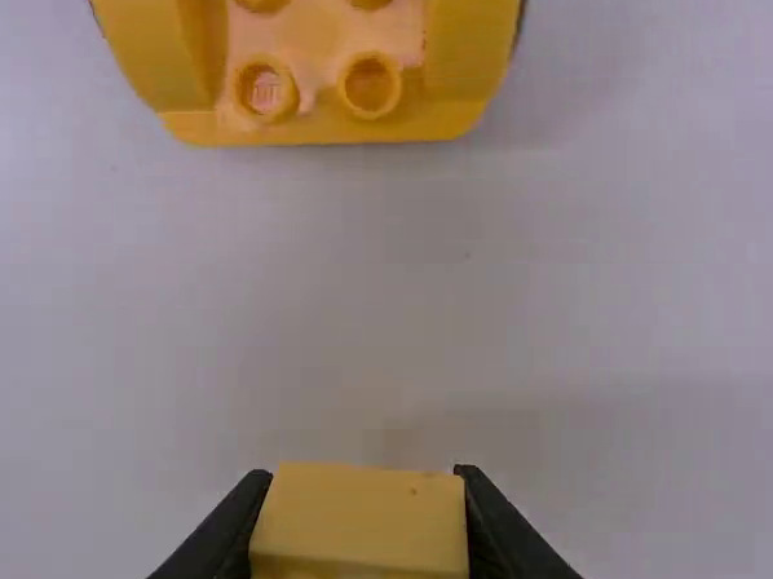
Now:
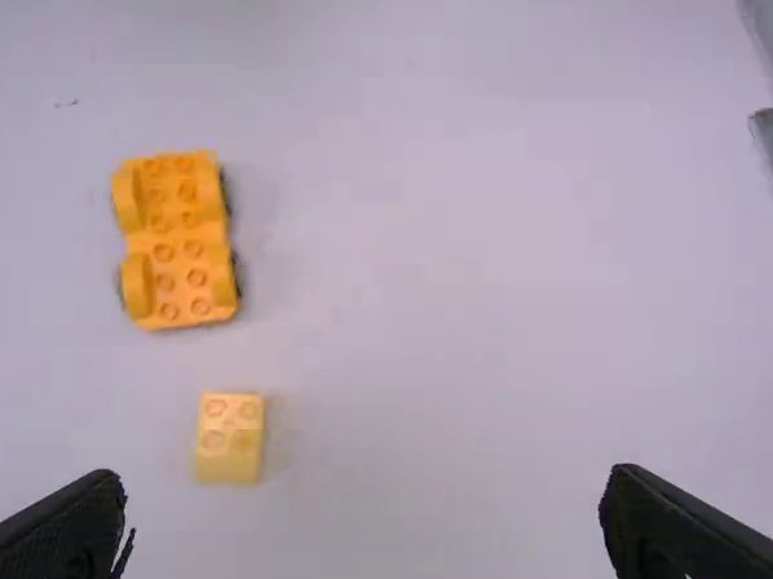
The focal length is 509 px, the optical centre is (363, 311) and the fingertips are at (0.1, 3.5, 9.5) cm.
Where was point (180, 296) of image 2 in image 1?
[306, 40]
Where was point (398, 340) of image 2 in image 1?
out of view
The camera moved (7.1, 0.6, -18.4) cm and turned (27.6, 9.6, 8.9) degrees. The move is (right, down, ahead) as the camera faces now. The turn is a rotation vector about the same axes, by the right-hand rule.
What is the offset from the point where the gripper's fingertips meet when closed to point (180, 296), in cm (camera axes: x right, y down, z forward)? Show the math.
In image 1: (306, 40)
Lens distortion: small
Corrected for the turn = (306, 40) rotated by (-27.6, -9.6, -8.9) degrees = (208, 320)
Disparity in x = 208 - 180 = 28 px
Pixels from centre = 208 - 363 = -155 px
Depth = (focal length * move right - pixels from centre * move ahead) / disparity = (509 * 7.1 - (-155) * (-18.4)) / 28 = (3613.9 - 2852) / 28 = 761.9 / 28 = 27.2 cm
Right of the camera = (x - centre x) * depth / focal length = (180 - 363) * 27.2 / 509 = -9.8 cm
Down from the camera = (y - centre y) * depth / focal length = (296 - 311) * 27.2 / 509 = -0.8 cm
Offset = (right, down, depth) - fingertips = (-9.8, -0.8, 27.2) - (0.1, 3.5, 9.5) = (-9.9, -4.3, 17.7) cm
Between the fingers? no
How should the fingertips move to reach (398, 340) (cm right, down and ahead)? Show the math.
In image 1: out of view, so can't triangulate
Depth by eye: about 29.5 cm
Right of the camera = (x - centre x) * depth / focal length = (398 - 363) * 29.5 / 509 = 2.0 cm
Down from the camera = (y - centre y) * depth / focal length = (340 - 311) * 29.5 / 509 = 1.7 cm
Offset = (right, down, depth) - fingertips = (2.0, 1.7, 29.5) - (0.1, 3.5, 9.5) = (1.9, -1.8, 20.0) cm
Between the fingers? no
